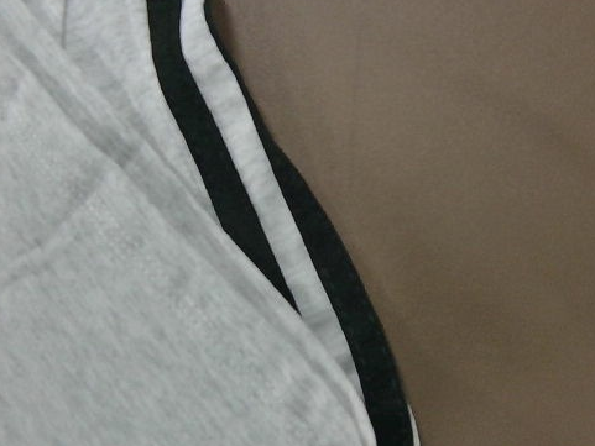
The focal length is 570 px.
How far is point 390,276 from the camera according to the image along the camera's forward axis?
16.4 centimetres

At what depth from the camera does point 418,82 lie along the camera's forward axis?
0.16 m

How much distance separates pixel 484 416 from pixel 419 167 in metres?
0.07

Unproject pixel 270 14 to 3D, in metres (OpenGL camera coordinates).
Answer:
(-0.008, 0.063, -0.171)

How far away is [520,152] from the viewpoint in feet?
0.52

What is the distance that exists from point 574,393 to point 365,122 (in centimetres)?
9.3

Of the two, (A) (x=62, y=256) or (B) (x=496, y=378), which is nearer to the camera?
(B) (x=496, y=378)

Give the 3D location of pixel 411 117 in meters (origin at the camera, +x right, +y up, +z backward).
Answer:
(0.033, 0.030, -0.163)

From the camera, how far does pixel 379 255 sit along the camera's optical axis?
164mm

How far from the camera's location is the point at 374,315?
0.536ft

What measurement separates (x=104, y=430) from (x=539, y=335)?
13.0 cm

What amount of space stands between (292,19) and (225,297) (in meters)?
0.09

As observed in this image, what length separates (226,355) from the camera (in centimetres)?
16.9

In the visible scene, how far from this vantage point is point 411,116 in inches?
6.41

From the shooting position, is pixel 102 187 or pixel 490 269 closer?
pixel 490 269

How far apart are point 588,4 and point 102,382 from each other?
17.9 cm

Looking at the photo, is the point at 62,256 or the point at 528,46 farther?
the point at 62,256

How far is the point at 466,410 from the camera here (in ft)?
0.52

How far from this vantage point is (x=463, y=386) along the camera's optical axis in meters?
0.16

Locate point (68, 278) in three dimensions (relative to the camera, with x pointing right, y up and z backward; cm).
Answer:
(-7.1, -1.7, -18.0)

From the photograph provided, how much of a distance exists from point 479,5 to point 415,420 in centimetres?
11.9
